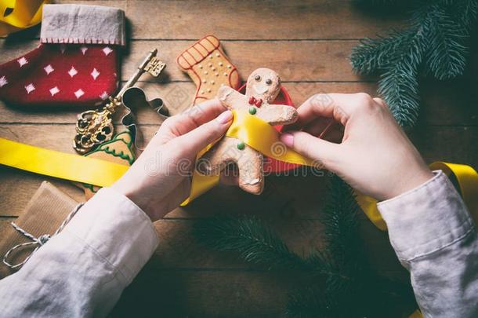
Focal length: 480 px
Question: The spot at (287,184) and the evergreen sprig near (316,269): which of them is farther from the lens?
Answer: The spot at (287,184)

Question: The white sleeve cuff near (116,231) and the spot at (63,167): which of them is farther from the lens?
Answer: The spot at (63,167)

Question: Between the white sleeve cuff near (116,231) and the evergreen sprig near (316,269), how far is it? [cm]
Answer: Approx. 21.8 cm

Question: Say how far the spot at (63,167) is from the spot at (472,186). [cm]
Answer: Approx. 50.5 cm

